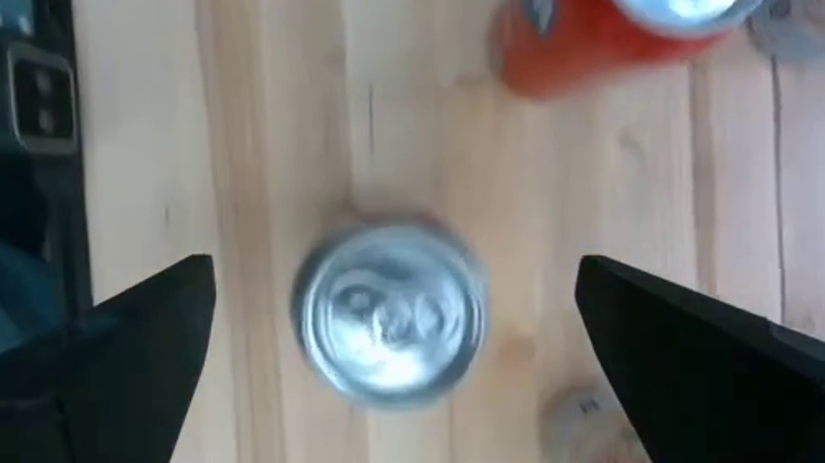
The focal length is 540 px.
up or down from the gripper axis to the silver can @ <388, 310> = down
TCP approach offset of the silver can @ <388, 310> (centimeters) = 4.3
